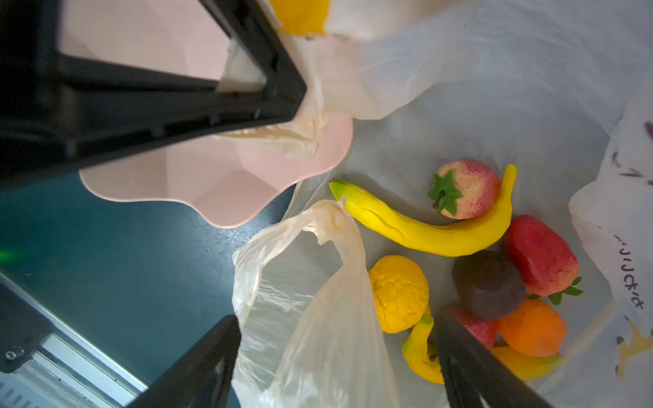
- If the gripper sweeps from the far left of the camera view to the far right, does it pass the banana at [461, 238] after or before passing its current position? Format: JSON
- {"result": "after"}
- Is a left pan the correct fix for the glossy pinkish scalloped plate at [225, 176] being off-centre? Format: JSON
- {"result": "yes"}
